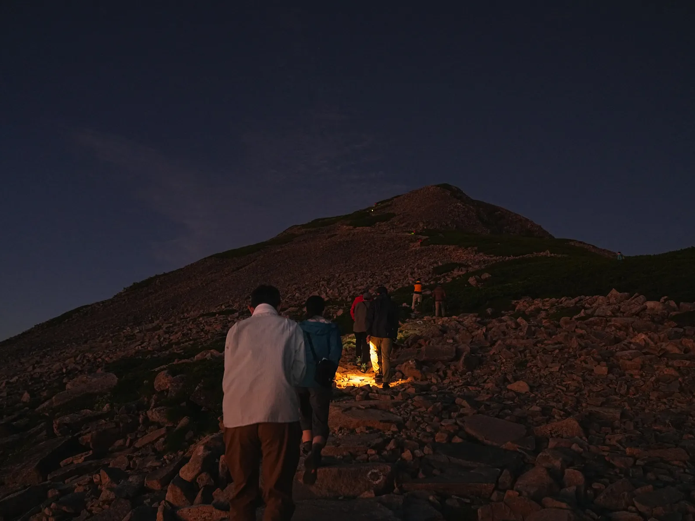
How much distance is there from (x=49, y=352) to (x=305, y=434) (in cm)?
3916

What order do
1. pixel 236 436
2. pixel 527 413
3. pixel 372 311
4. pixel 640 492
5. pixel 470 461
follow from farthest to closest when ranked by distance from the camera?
1. pixel 372 311
2. pixel 527 413
3. pixel 470 461
4. pixel 640 492
5. pixel 236 436

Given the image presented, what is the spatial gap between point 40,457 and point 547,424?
1411 cm

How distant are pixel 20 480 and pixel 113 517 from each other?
721 centimetres

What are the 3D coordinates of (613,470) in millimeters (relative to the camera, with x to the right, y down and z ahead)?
(4072, 3219, 7168)

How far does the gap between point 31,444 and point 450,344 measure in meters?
14.5

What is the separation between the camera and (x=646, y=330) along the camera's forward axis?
13.6 meters

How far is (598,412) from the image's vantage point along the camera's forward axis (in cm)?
958

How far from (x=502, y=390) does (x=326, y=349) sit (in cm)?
628

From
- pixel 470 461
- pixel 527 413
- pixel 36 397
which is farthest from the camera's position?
pixel 36 397

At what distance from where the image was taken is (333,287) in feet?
132

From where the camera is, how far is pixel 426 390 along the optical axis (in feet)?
39.4

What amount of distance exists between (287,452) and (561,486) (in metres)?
4.14

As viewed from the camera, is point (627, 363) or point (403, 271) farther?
point (403, 271)

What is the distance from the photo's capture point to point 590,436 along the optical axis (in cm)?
849

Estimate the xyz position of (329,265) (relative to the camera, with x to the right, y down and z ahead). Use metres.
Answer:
(-1.92, 0.63, 52.46)

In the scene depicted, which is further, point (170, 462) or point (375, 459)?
point (170, 462)

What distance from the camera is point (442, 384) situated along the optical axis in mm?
12747

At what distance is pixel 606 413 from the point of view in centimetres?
944

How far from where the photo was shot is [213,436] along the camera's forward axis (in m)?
9.59

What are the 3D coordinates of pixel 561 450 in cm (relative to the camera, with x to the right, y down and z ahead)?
(352, 312, 774)

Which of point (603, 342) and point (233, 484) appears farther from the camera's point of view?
point (603, 342)

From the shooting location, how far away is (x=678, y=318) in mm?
14116
